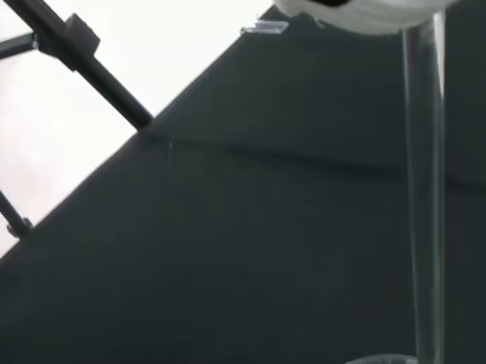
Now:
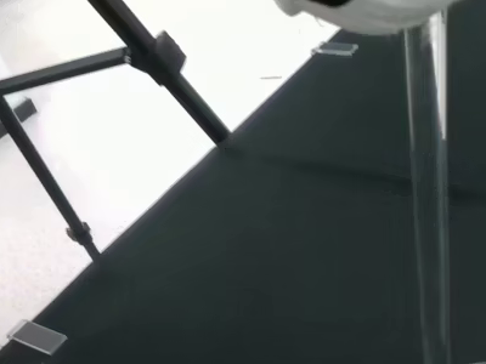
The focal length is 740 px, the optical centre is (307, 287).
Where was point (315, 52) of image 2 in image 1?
[244, 31]
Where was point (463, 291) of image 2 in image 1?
[383, 277]
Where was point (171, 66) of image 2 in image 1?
[84, 49]
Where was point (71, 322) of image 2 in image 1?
out of view
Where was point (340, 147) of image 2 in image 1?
[264, 129]
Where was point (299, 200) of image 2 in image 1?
[219, 187]
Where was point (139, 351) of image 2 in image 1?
[42, 353]
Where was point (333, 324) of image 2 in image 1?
[248, 317]
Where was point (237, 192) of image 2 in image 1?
[155, 180]
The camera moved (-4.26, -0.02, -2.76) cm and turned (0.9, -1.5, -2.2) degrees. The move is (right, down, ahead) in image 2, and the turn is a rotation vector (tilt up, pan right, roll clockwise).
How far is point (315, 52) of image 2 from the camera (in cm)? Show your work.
Match in image 1: (244, 31)
Lens distortion: small
Without the rotation = (244, 31) rotated by (-0.9, 1.5, 2.2) degrees = (273, 43)
Disparity in x = 273 − 315 = -42 px
Pixels from centre = 273 − 307 = -34 px
Depth = (focal length × move right − pixels from centre × move ahead) / disparity = (740 × (-4.26) − (-34) × (-2.76)) / (-42) = (-3152.4 − 93.84) / (-42) = -3246.24 / (-42) = 77.3 cm
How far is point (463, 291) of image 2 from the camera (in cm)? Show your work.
Match in image 1: (383, 277)
Lens distortion: small
Without the rotation = (383, 277) rotated by (-0.9, 1.5, 2.2) degrees = (403, 292)
Disparity in x = 403 − 463 = -60 px
Pixels from centre = 403 − 307 = 96 px
Depth = (focal length × move right − pixels from centre × move ahead) / disparity = (740 × (-4.26) − 96 × (-2.76)) / (-60) = (-3152.4 − (-264.96)) / (-60) = -2887.44 / (-60) = 48.1 cm
